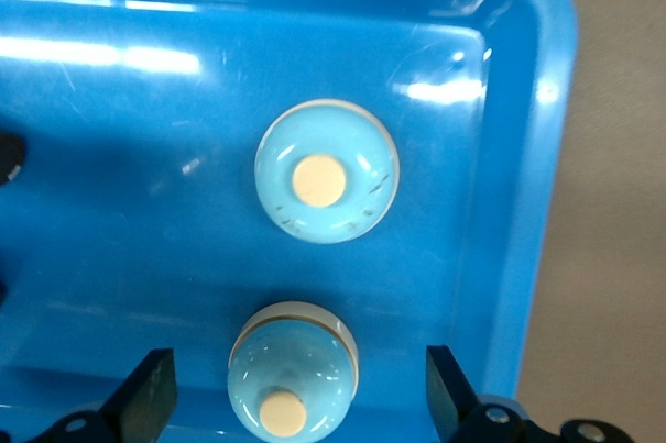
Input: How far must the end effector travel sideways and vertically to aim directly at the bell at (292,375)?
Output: left 5 mm, then down 18 mm
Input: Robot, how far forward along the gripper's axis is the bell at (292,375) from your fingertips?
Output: around 16 mm
